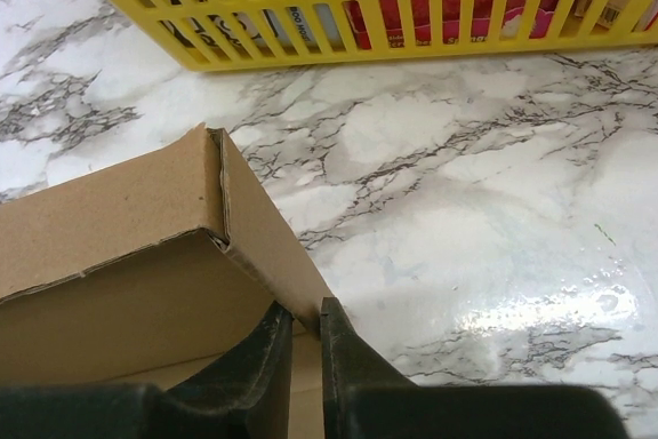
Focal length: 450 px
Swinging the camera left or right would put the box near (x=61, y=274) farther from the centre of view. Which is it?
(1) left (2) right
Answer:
(2)
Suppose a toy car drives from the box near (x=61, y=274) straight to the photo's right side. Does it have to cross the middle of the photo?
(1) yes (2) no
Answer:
(1)
